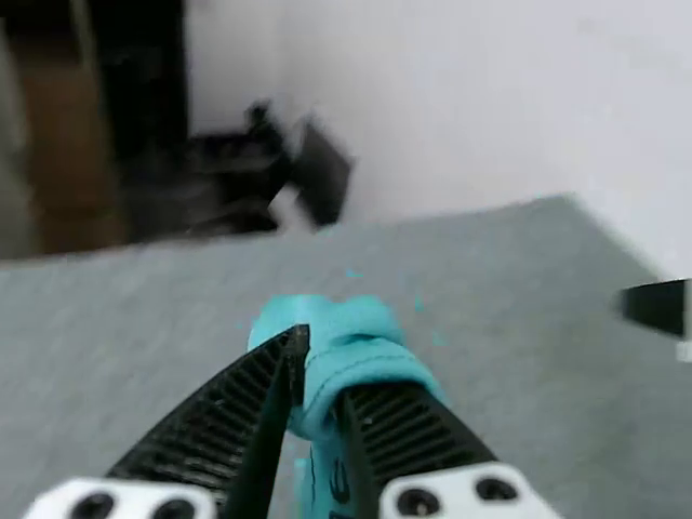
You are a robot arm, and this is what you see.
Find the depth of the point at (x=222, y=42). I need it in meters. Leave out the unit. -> 1.438
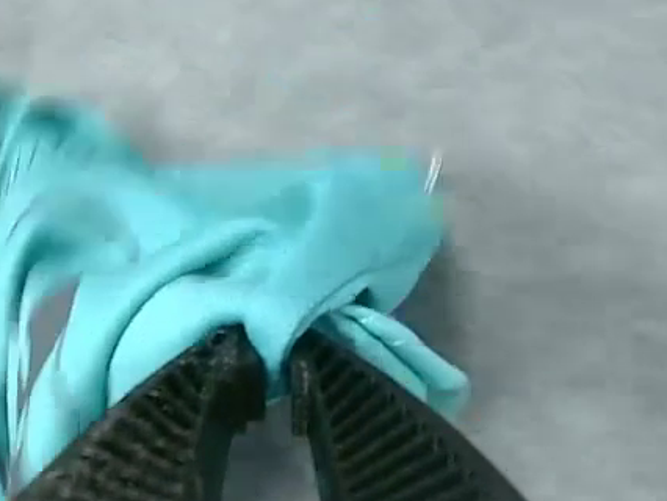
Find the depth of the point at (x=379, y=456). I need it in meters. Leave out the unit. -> 0.102
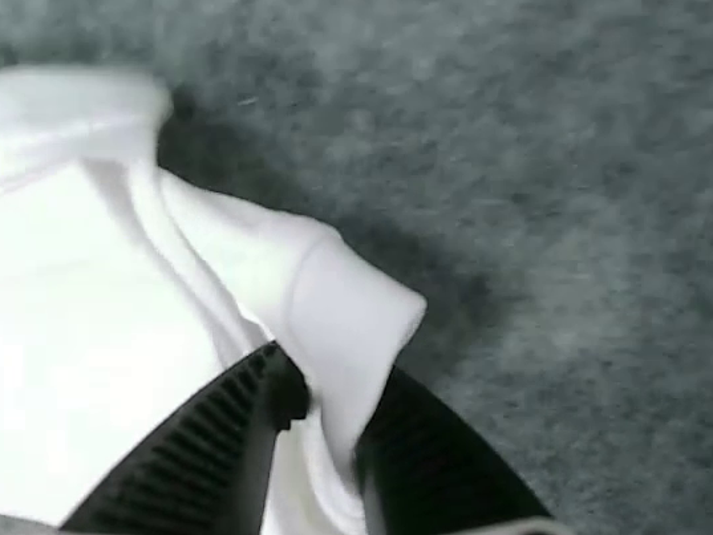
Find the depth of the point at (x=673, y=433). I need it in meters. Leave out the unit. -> 0.157
